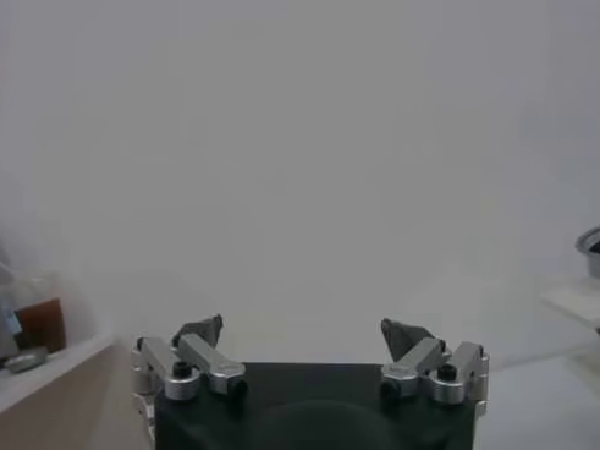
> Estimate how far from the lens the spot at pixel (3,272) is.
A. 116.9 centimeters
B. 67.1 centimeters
B.
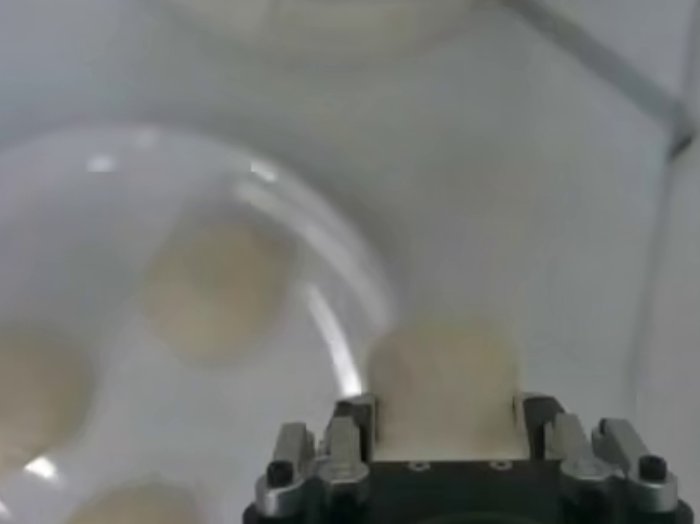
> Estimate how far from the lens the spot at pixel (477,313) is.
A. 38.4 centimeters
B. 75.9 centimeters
A.
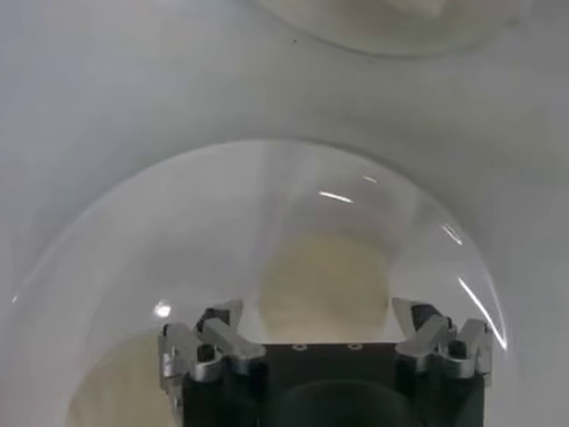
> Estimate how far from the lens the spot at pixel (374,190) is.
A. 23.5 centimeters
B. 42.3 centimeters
A.
